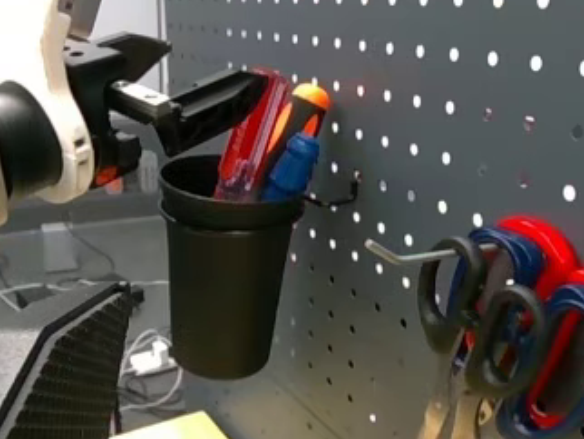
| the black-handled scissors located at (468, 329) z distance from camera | 292 mm |
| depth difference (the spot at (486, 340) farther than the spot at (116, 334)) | 178 mm |
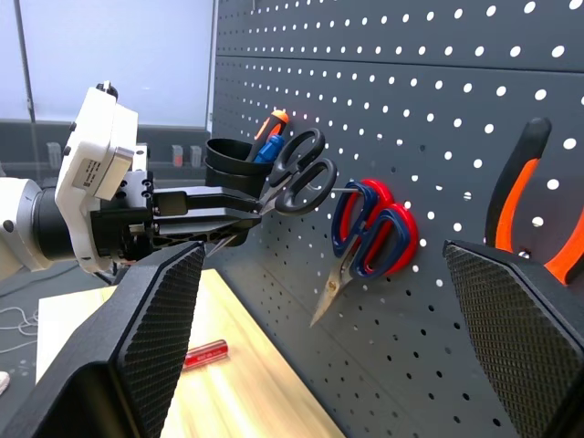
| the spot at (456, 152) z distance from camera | 247 mm |
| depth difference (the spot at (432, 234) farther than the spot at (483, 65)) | 45 mm |
